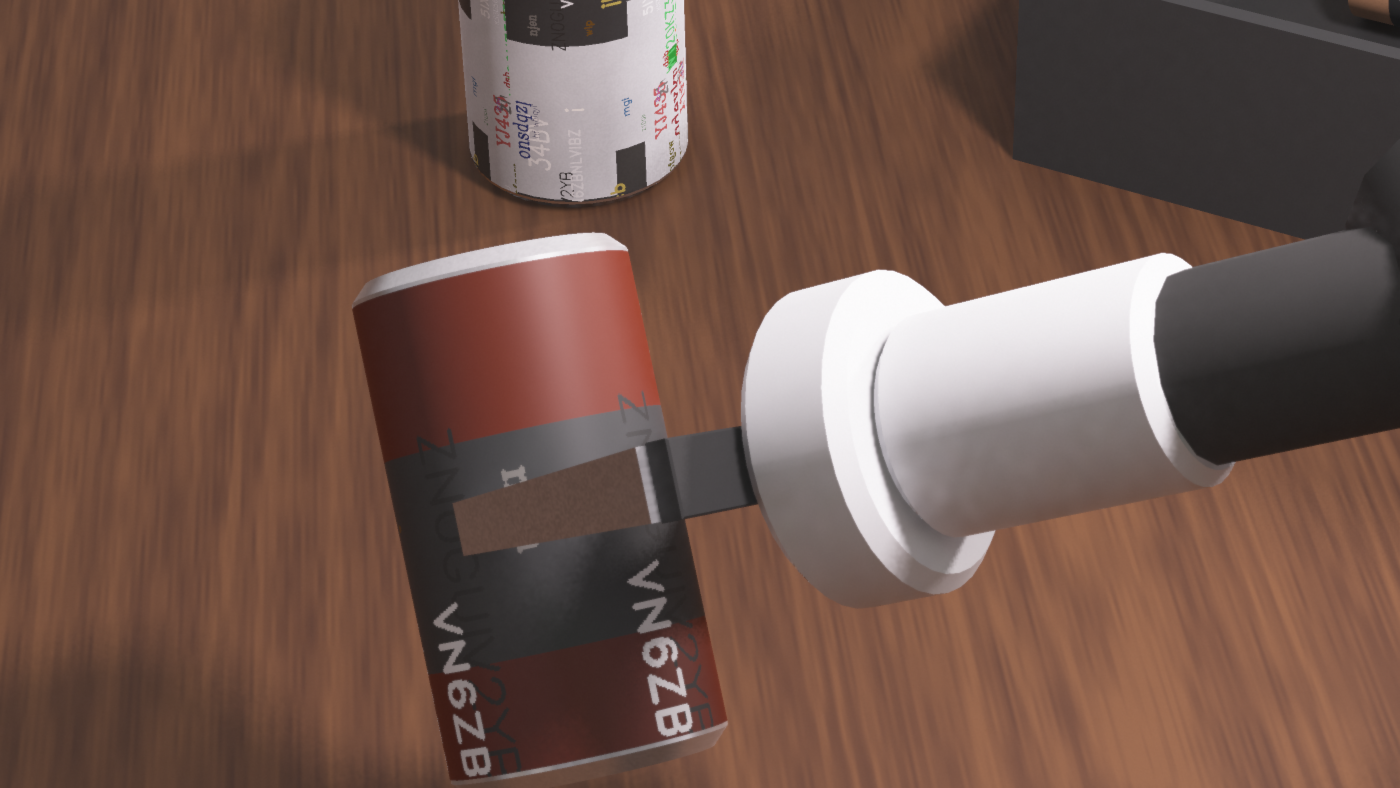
Guess how far the can near x=549, y=614 is from the lens. Answer: About 73.8 centimetres.
Guess how far the spot at pixel x=1186, y=181 is from the lens. Answer: About 108.2 centimetres.
Guess how far the spot at pixel x=546, y=392 is from the lens. Answer: About 74.1 centimetres.
Guess how far the spot at pixel x=403, y=264 is from the lens. Answer: About 107.2 centimetres.
Guess how far the spot at pixel x=297, y=67 is from the lens. Answer: About 117.0 centimetres.
